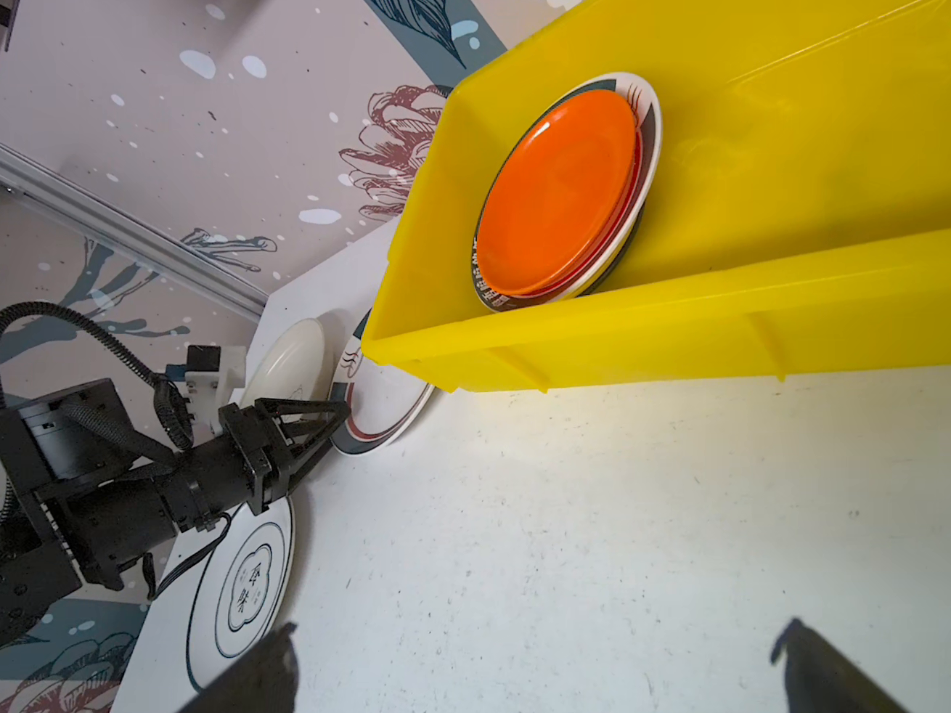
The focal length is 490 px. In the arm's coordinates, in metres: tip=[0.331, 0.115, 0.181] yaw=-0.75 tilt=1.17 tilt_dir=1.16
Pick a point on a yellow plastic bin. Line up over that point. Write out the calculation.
Yellow plastic bin: at (914, 178)
Spot straight below the gripper: (779, 687)
Offset right in the picture ≈ 0.123 m
Offset up in the picture ≈ 0.203 m
Picture right, in the arm's axes = (cos(yaw), sin(yaw)) = (cos(-0.75), sin(-0.75)) = (0.732, -0.682)
Picture up, in the arm's axes = (-sin(yaw), cos(yaw)) = (0.682, 0.732)
Move = offset right × picture right + offset up × picture up = 0.123 × (0.732, -0.682) + 0.203 × (0.682, 0.732) = (0.228, 0.065) m
New position = tip + move = (0.331, 0.115) + (0.228, 0.065) = (0.559, 0.180) m
Distance to move = √(0.228² + 0.065²) = 0.237 m
Lined up already (within 0.02 m)? 0.237 ≥ 0.02, so no
